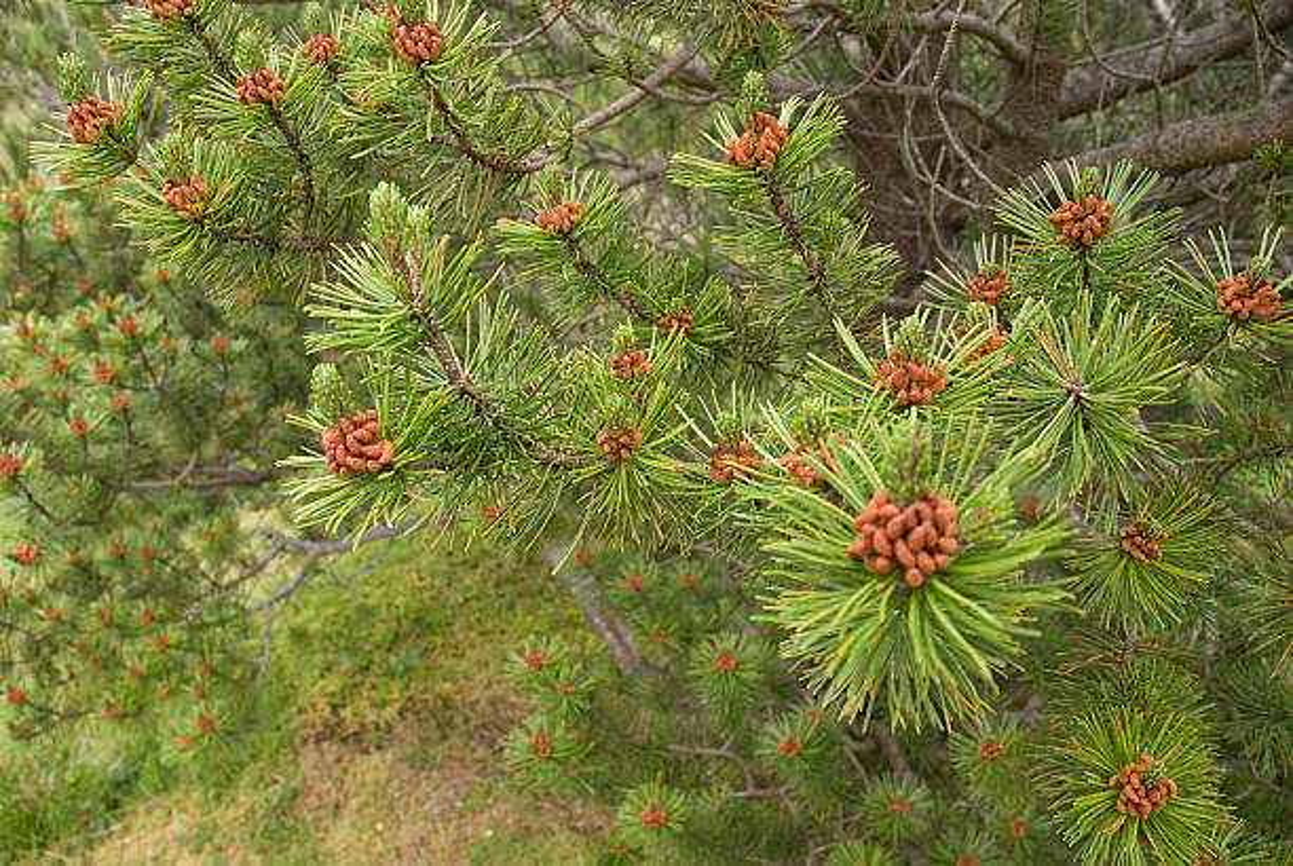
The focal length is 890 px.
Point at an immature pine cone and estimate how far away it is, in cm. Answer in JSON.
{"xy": [905, 537], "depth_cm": 26.4}
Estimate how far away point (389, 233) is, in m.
0.32
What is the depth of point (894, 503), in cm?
26.8
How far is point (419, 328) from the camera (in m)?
0.33
